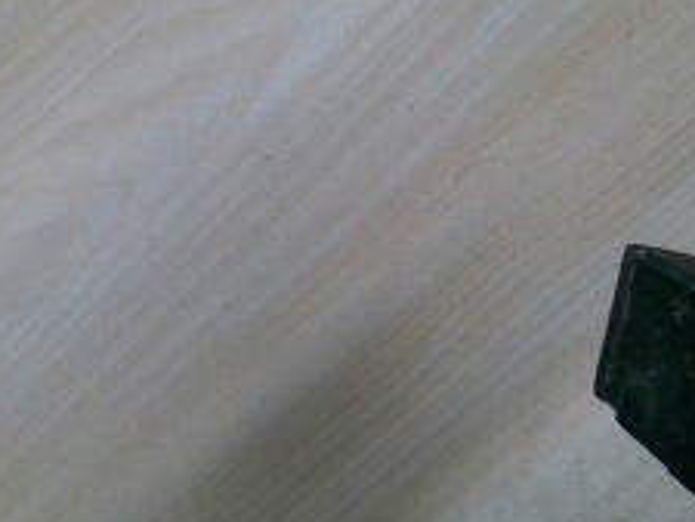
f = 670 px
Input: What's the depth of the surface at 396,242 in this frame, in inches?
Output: 6.7 in.
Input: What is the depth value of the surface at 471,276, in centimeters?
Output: 16.8 cm.
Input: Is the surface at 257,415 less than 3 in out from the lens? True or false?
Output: False.
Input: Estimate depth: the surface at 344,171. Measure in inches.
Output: 6.8 in.
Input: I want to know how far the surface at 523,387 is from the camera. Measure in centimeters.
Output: 16.4 cm.
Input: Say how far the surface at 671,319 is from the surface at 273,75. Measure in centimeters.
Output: 11.9 cm.
